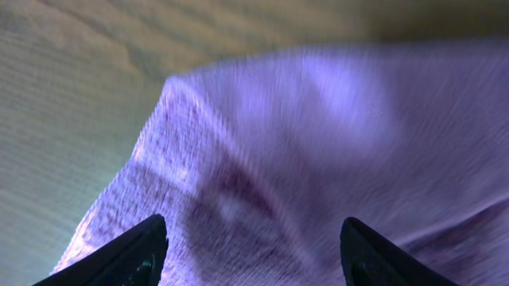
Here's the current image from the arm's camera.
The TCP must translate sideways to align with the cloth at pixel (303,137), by 0.021 m to the right.
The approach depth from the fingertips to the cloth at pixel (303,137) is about 0.024 m.
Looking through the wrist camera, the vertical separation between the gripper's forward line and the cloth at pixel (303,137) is 0.029 m up.
